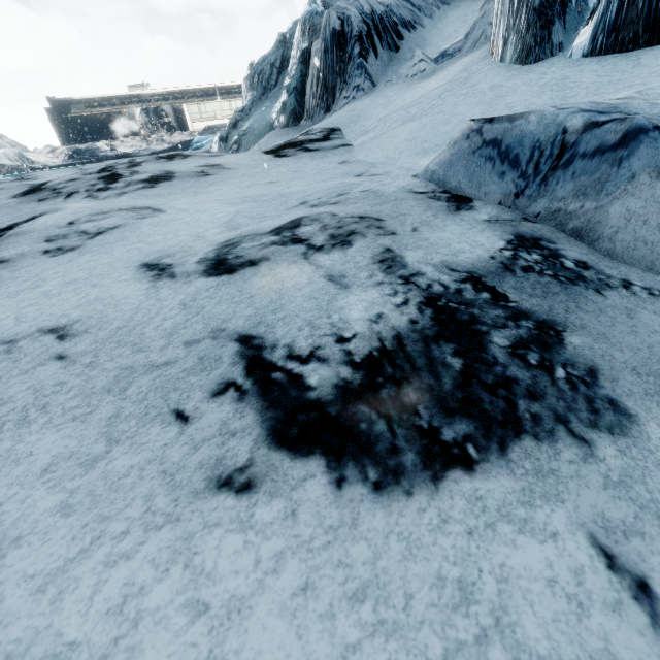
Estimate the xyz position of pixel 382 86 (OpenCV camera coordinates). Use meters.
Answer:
(1.29, -6.05, 8.19)

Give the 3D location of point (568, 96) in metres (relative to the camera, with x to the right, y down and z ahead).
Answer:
(2.55, -2.50, 3.53)

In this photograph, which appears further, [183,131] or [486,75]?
[183,131]

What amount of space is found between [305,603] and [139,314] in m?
1.38

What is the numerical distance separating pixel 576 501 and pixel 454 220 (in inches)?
73.4

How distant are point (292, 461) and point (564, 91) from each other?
4.91 metres

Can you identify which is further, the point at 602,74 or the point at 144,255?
the point at 602,74

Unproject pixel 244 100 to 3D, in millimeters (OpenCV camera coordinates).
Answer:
(-3541, -9550, 13734)

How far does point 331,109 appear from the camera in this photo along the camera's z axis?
9.35m

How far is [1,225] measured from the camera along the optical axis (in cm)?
373

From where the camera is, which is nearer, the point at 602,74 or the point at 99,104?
the point at 602,74

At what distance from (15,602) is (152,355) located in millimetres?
764

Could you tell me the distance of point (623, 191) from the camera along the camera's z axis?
1930 millimetres

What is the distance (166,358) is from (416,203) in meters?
2.07

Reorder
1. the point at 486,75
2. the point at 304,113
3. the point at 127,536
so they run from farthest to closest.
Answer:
the point at 304,113, the point at 486,75, the point at 127,536

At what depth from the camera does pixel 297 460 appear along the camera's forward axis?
2.78 ft

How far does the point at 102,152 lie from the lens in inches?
1050

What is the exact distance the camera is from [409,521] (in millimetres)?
743

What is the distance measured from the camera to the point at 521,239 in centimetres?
196

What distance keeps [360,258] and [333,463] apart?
116 cm

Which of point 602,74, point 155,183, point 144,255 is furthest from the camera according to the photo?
point 155,183

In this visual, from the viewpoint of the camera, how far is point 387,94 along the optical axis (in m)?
7.62

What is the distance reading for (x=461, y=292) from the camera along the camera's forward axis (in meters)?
1.47
